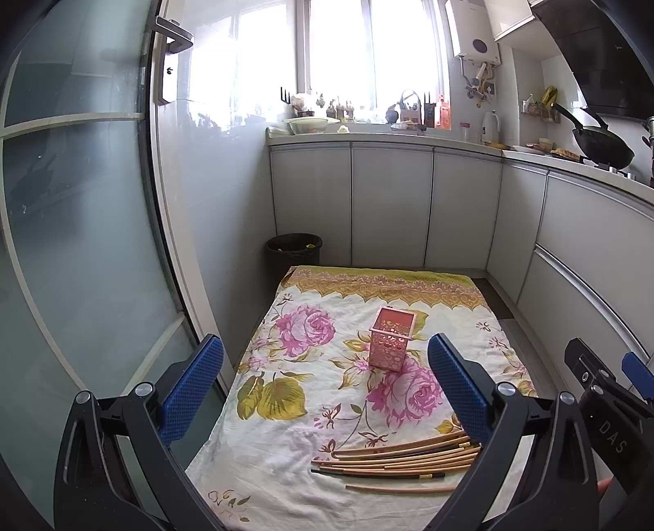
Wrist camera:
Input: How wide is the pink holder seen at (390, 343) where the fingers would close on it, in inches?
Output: I'd put it at 2.7 inches.
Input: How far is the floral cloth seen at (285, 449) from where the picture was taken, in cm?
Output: Depth: 31.2 centimetres.
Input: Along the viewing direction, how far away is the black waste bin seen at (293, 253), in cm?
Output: It's roughly 103.1 centimetres from the lens.
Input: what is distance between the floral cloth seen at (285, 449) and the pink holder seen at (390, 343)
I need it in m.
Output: That's roughly 0.259 metres.
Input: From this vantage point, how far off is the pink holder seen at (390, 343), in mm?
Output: The depth is 434 millimetres.
